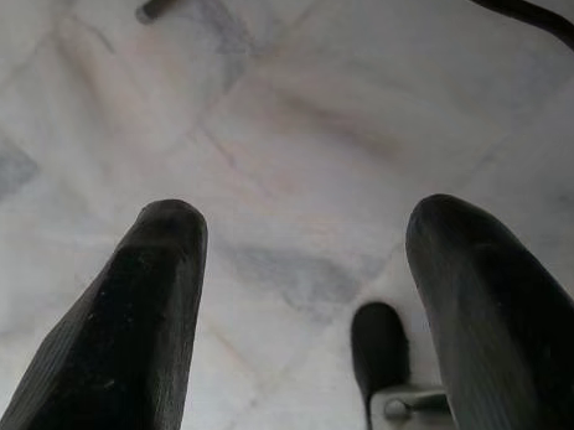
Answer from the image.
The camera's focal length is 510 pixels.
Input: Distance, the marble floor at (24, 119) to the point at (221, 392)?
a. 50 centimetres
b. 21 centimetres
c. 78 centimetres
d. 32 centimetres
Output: a. 50 centimetres
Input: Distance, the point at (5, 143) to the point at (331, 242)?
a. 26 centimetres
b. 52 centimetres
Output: b. 52 centimetres
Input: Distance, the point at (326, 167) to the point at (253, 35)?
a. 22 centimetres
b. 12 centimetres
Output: a. 22 centimetres
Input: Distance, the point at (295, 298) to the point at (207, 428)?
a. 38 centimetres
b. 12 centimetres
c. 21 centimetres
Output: c. 21 centimetres
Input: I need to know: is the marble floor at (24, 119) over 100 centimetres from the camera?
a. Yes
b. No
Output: b. No
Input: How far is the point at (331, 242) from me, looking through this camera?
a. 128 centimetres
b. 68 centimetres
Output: b. 68 centimetres
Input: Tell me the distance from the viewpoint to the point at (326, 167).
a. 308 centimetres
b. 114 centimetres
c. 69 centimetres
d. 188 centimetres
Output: c. 69 centimetres
